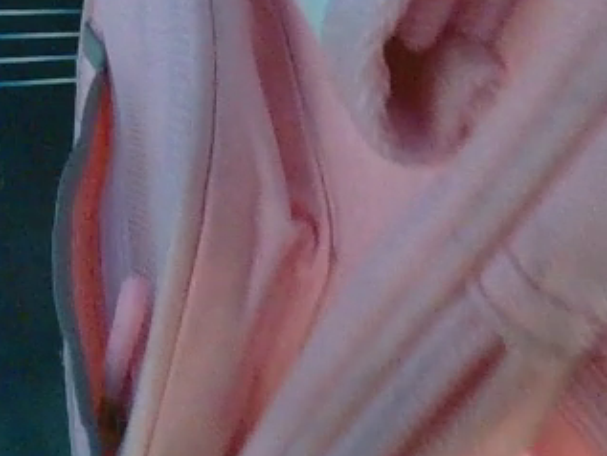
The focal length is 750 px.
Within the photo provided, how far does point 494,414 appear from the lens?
85 mm

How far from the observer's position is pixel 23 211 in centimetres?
62.5

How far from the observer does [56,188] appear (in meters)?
0.636

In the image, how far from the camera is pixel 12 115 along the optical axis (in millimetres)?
618
